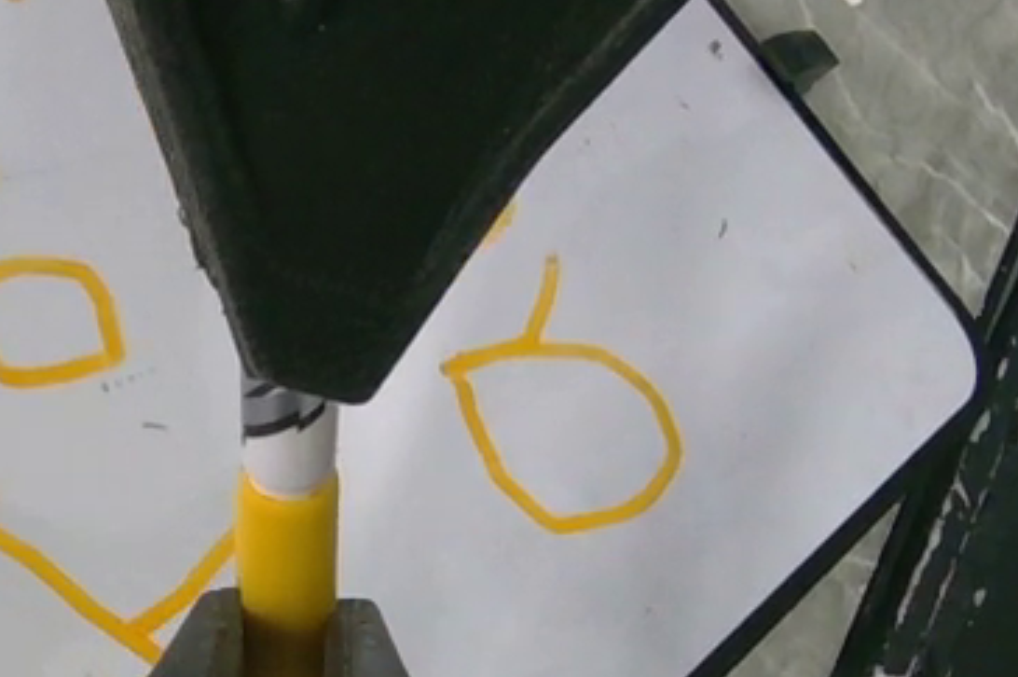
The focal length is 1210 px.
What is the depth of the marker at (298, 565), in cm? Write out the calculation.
True span ≈ 1.1 cm
Edges: (239, 565), (334, 565)
Span in the image = 334 - 239 = 95 px
Depth = focal length · true span / span in the image = 1210 · 1.1 / 95 = 14.0 cm
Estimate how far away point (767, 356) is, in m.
0.295
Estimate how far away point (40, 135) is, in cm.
23.5
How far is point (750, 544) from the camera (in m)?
0.270
